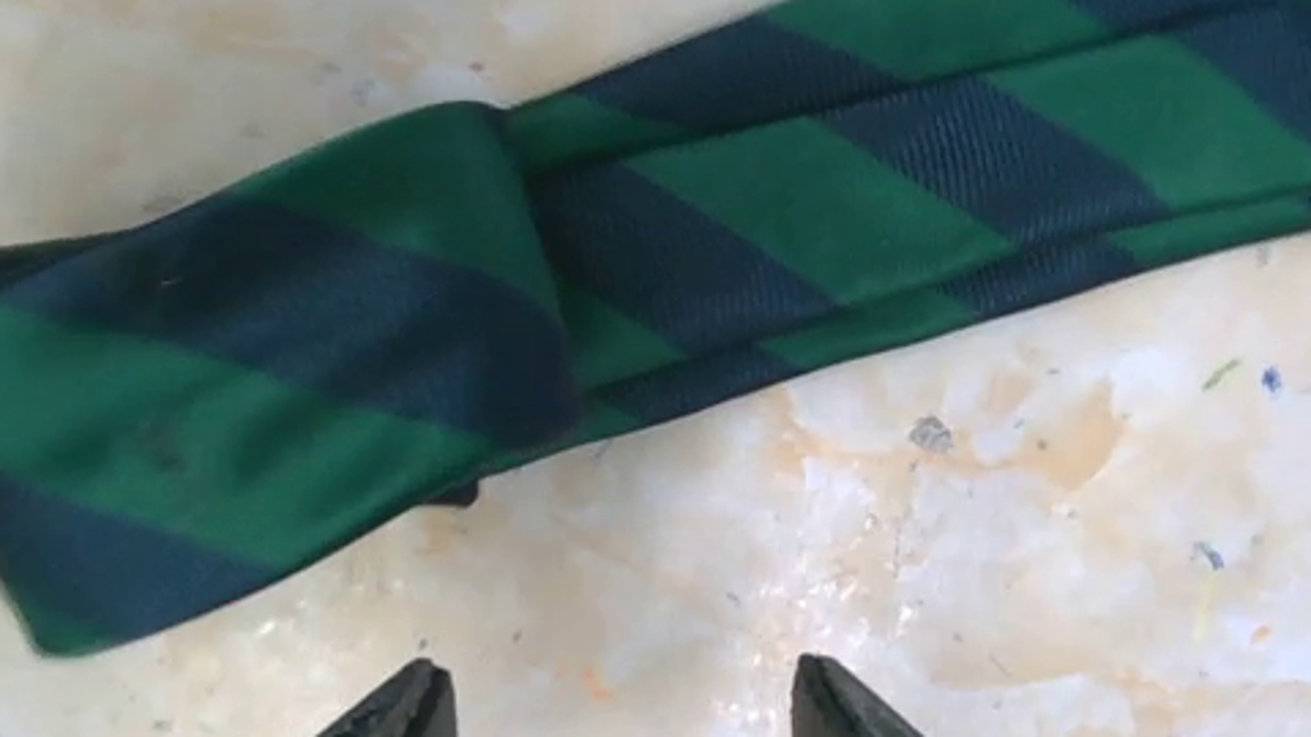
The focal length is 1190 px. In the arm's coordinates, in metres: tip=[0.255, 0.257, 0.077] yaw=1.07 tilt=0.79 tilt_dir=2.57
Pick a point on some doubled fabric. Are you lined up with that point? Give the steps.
Doubled fabric: at (1285, 47)
Going straight down, the gripper lands at: (602, 607)
Error right in the image ≈ 0.113 m
Error up in the image ≈ 0.096 m
Image right, in the arm's axes = (cos(yaw), sin(yaw)) = (cos(1.07), sin(1.07)) = (0.480, 0.877)
Image up, in the arm's axes = (-sin(yaw), cos(yaw)) = (-0.877, 0.480)
Move = error right * image right + error up * image up = 0.113 * (0.480, 0.877) + 0.096 * (-0.877, 0.480) = (-0.030, 0.145) m
Target = tip + move = (0.255, 0.257) + (-0.030, 0.145) = (0.225, 0.402) m
Distance to move = sqrt((-0.030)^2 + 0.145^2) = 0.148 m
Lined up (within 0.02 m)? 0.148 >= 0.02, so no
